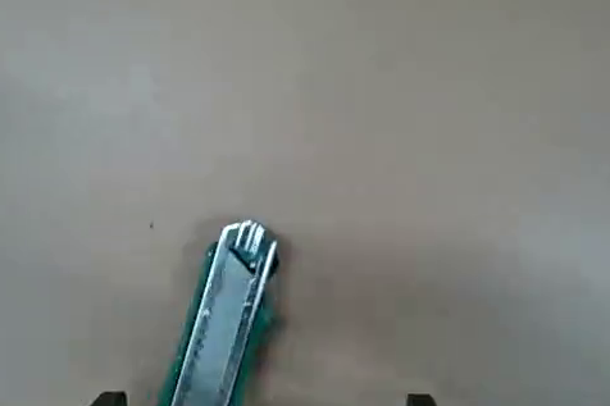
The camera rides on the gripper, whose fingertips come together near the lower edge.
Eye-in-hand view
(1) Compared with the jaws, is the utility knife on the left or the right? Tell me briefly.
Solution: left
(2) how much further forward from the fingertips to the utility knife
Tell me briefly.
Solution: 2.6 cm forward.
